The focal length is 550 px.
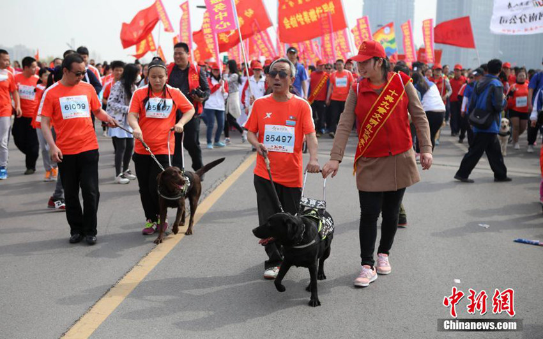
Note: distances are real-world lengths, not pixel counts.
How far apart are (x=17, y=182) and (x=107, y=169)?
1.70m

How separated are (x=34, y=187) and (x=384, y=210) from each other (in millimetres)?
6293

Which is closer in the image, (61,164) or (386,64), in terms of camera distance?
(386,64)

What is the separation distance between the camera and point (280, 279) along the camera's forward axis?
13.9ft

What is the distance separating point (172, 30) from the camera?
20.1m

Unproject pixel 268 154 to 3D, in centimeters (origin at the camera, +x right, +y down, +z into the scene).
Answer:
(-3, -13, 489)

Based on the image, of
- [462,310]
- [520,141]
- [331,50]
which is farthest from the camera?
[331,50]

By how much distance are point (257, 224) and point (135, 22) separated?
1522 centimetres

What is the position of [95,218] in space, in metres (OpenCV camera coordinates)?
(-1.88, 0.52, 5.87)

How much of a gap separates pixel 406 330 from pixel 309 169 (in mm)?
1494

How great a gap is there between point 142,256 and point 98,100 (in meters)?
1.86

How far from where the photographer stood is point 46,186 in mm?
8922

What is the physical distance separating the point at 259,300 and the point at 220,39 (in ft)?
39.2

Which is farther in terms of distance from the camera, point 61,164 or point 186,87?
point 186,87

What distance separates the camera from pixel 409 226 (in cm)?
659

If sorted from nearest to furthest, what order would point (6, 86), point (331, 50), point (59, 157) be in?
point (59, 157) → point (6, 86) → point (331, 50)

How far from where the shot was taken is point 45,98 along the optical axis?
5.69m

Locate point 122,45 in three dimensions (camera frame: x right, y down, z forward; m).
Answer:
(-5.27, -4.39, 19.45)

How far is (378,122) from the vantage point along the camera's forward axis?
452 cm

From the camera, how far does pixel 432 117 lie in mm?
10312

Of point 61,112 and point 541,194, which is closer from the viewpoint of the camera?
point 61,112

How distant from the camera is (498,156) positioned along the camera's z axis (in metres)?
9.59

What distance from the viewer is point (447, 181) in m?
9.57
